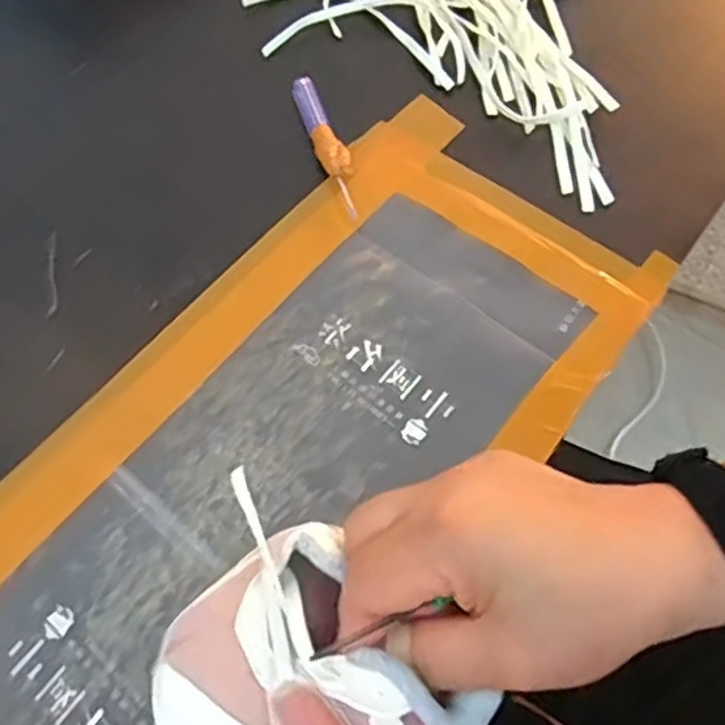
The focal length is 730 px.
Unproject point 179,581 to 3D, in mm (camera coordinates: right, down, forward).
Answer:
(-85, 101, 356)

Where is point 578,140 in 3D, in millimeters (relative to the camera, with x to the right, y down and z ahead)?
(137, -141, 453)

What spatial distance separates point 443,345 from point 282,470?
0.107 m

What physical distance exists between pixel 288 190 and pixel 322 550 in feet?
1.297

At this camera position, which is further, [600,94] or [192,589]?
[600,94]

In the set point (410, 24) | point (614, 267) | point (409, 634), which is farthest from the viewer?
point (410, 24)

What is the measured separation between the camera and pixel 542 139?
0.461 meters

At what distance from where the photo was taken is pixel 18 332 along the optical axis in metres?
0.572

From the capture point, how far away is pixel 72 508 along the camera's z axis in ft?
1.224

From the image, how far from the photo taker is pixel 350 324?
40.8cm

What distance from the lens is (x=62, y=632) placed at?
34.9cm

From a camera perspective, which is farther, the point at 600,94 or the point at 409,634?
the point at 600,94

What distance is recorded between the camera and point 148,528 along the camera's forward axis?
14.48 inches

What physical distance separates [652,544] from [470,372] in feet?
0.500

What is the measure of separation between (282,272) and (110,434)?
128 mm

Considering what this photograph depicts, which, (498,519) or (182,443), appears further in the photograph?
(182,443)

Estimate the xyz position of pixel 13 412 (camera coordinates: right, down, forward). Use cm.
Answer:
(-26.2, 3.6, 55.8)

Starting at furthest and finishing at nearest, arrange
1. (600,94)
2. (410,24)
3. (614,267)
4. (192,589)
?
1. (410,24)
2. (600,94)
3. (614,267)
4. (192,589)

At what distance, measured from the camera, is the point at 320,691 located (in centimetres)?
28.7

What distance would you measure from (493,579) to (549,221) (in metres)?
0.248

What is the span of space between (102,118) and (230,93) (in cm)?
11.1

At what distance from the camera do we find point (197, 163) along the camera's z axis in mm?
613

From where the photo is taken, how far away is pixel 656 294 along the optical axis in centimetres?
40.8
